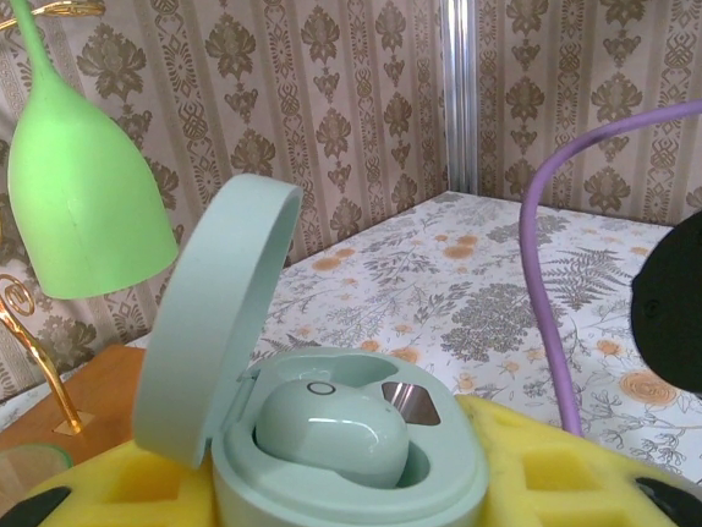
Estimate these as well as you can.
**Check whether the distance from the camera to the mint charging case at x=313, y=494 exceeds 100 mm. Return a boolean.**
false

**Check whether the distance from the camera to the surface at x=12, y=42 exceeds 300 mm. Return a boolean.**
true

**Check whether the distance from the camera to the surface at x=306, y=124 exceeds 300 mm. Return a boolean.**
true

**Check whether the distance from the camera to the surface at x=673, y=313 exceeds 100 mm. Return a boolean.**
true

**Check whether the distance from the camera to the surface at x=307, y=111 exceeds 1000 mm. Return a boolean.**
false

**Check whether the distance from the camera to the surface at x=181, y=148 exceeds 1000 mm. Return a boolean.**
false

